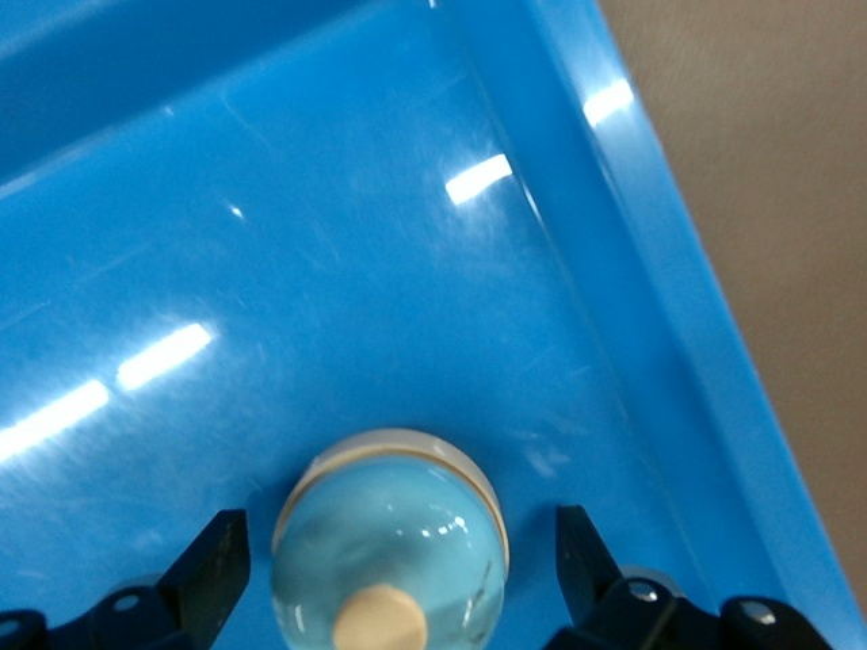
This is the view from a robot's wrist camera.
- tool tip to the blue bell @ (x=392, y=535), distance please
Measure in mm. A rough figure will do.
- 48 mm
